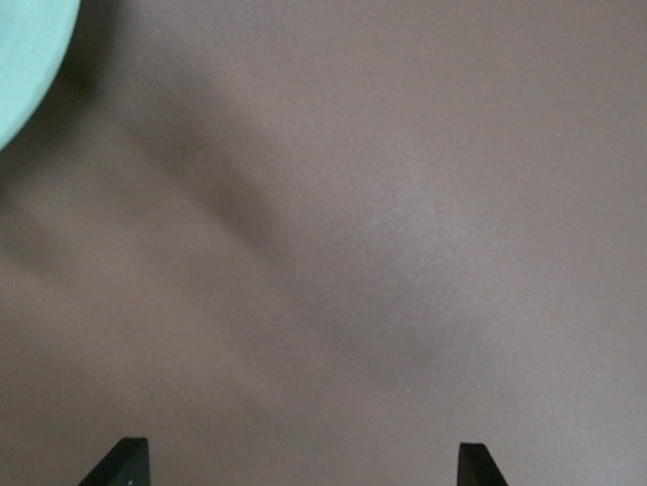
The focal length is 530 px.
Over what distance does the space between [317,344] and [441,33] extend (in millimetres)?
146

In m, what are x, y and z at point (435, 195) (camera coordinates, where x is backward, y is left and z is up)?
(-0.235, -0.050, 0.021)

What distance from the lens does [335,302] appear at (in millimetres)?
243

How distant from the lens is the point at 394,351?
260 millimetres

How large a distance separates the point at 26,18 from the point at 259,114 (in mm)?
81

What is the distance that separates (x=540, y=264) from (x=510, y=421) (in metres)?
0.098

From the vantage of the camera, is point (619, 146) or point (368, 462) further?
point (368, 462)

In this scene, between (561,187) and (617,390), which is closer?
(561,187)

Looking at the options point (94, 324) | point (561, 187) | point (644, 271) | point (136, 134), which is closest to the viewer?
point (136, 134)

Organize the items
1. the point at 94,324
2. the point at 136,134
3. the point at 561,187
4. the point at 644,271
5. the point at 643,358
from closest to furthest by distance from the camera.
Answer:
1. the point at 136,134
2. the point at 94,324
3. the point at 561,187
4. the point at 644,271
5. the point at 643,358

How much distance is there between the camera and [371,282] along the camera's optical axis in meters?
0.243

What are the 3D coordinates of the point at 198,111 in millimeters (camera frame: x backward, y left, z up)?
(-204, 48, 50)

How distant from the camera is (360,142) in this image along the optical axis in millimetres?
220

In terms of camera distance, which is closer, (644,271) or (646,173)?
(646,173)

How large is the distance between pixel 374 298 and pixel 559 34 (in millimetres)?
138

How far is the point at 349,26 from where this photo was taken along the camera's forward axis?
0.204m

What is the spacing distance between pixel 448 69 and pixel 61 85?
14.7 centimetres

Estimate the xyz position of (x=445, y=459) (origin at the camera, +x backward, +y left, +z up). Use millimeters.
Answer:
(-293, -71, -125)

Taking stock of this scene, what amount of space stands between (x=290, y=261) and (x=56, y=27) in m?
0.120

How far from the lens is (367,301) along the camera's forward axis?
246mm

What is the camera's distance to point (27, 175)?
0.653ft

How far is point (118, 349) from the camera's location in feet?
0.756

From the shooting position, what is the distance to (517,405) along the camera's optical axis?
289 millimetres
